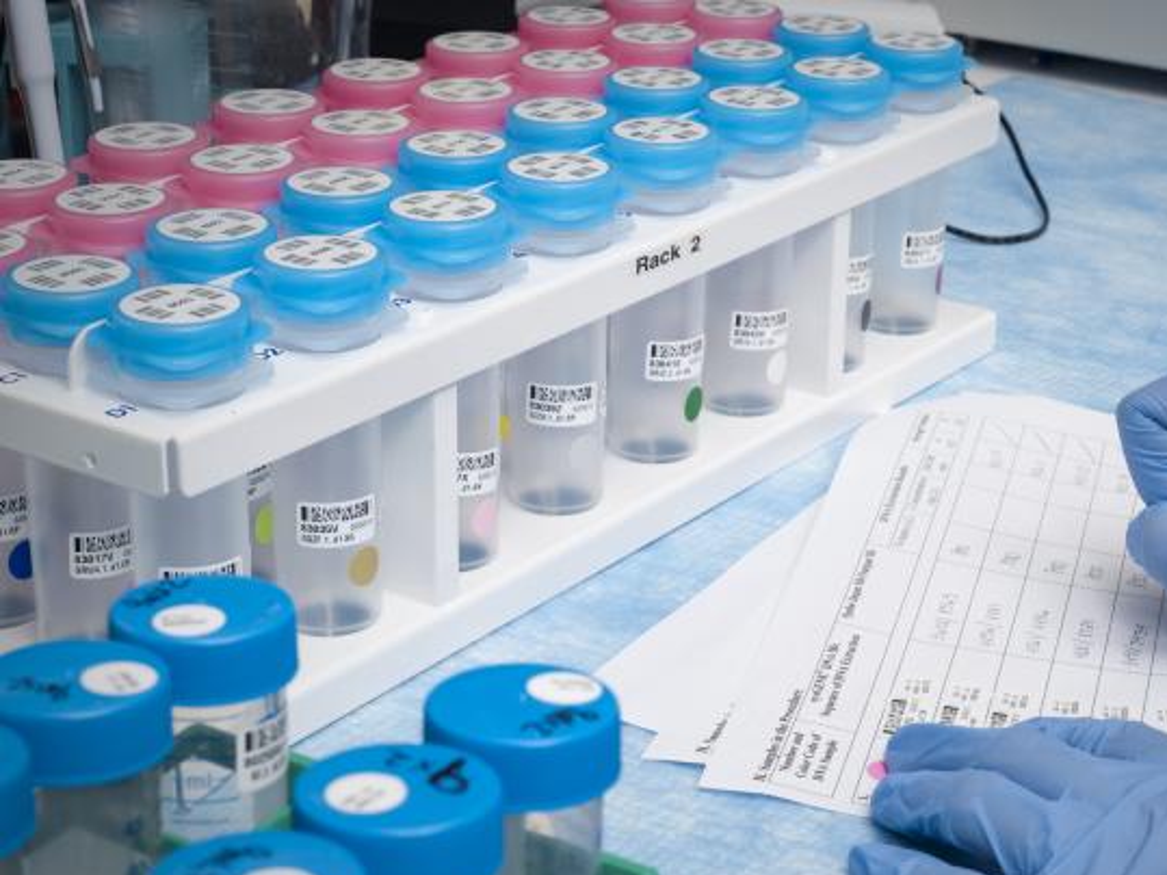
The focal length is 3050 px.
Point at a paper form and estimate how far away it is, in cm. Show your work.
Pixel: (704, 650)
Opposite edges: (644, 754), (813, 505)
Apparent span = sqrt((813 - 644)^2 + (754 - 505)^2) = 301 px
Physical span ≈ 7.2 cm
Depth = focal length * physical span / apparent span = 3050 * 7.2 / 301 = 73.0 cm
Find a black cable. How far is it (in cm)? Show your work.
Pixel: (1031, 187)
Opposite edges: (1005, 113), (1010, 243)
Apparent span = sqrt((1010 - 1005)^2 + (243 - 113)^2) = 130 px
Physical span ≈ 4.4 cm
Depth = focal length * physical span / apparent span = 3050 * 4.4 / 130 = 103.2 cm
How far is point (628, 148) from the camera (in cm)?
77.4
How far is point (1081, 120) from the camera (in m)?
1.17
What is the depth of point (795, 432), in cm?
84.4
